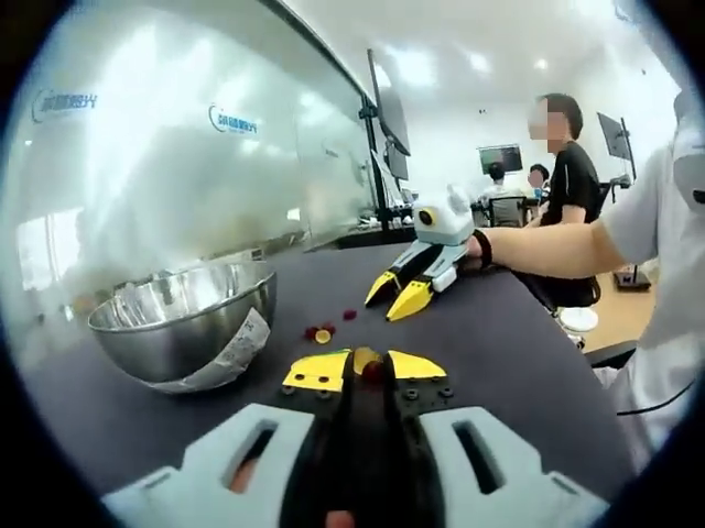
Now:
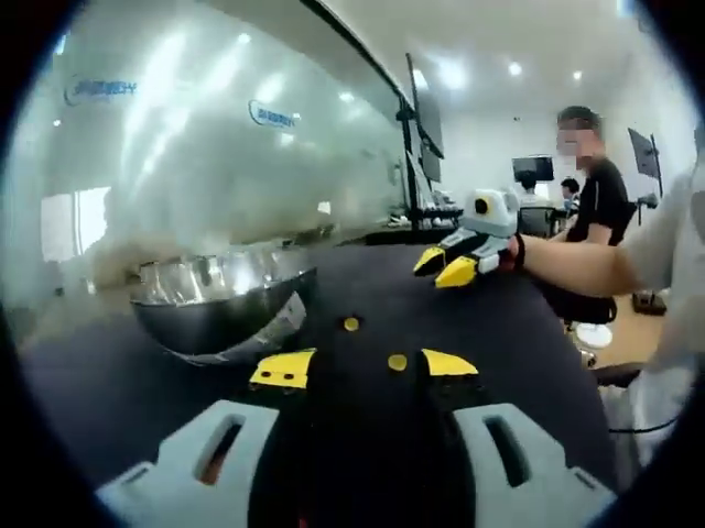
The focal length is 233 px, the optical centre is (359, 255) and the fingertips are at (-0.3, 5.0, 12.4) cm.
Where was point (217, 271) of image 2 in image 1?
[178, 289]
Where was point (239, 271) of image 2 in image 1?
[199, 287]
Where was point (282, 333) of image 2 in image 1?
[244, 354]
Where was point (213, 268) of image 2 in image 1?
[174, 287]
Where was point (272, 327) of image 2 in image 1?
[233, 347]
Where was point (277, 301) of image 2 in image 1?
[236, 319]
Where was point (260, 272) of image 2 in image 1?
[222, 287]
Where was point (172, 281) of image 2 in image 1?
[134, 303]
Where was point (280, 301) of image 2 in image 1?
[239, 319]
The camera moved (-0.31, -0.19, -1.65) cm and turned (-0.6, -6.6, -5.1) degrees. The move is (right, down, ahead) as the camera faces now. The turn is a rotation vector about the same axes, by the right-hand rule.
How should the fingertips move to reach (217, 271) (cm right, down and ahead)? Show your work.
In image 1: (178, 289)
Lens distortion: too large to triangulate
Estimated depth ≈ 24.6 cm
Right of the camera ≈ -17.4 cm
Down from the camera ≈ 1.9 cm
Offset = (right, down, depth) − fingertips = (-17.4, 1.9, 24.6) − (-0.3, 5.0, 12.4) = (-17.1, -3.1, 12.2) cm
Between the fingers? no
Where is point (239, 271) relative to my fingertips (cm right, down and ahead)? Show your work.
In image 1: (199, 287)
Lens distortion: too large to triangulate
Estimated depth ≈ 26.2 cm
Right of the camera ≈ -14.9 cm
Down from the camera ≈ 1.9 cm
Offset = (right, down, depth) − fingertips = (-14.9, 1.9, 26.2) − (-0.3, 5.0, 12.4) = (-14.6, -3.1, 13.8) cm
Between the fingers? no
